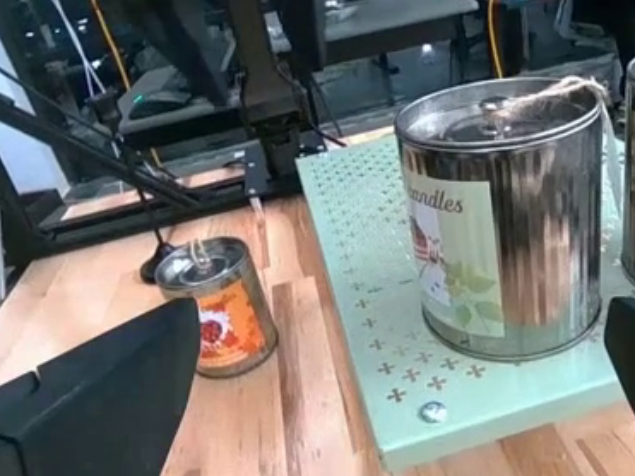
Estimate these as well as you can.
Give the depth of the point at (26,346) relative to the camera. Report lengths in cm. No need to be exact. 59cm from the camera.
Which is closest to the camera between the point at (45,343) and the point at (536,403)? I'd say the point at (536,403).
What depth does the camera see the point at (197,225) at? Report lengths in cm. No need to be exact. I'd estimate 76cm.
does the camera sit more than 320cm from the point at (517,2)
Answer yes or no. No.
